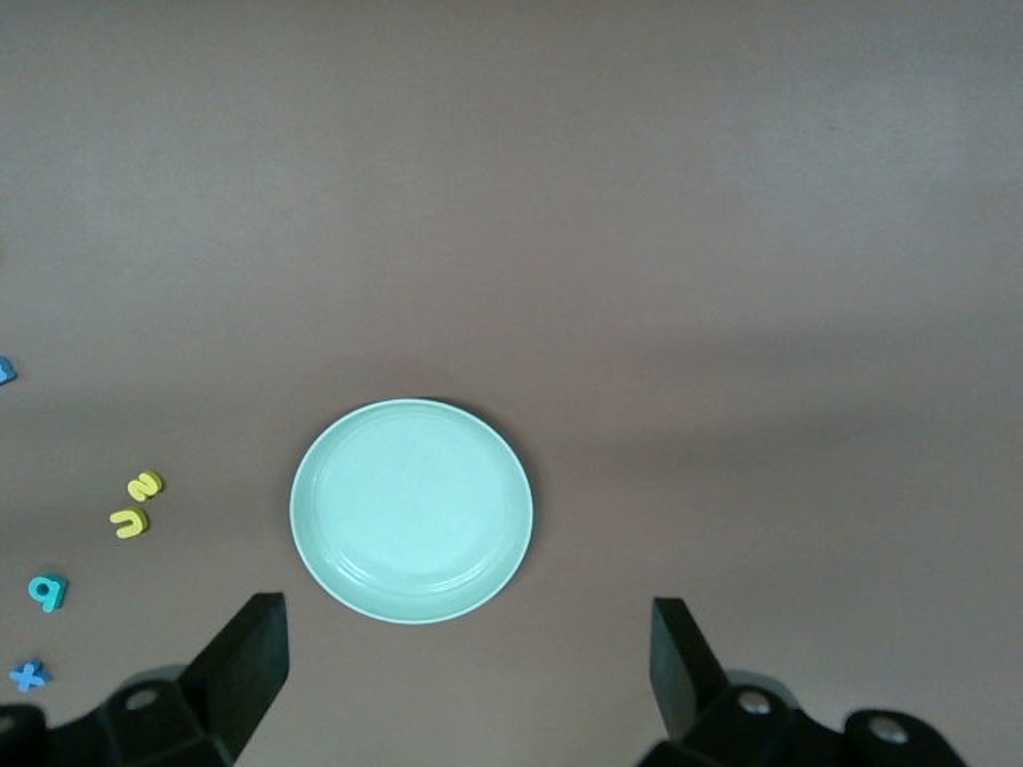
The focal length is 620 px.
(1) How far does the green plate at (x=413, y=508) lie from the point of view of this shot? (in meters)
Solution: 0.531
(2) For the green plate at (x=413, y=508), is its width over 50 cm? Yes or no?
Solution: No
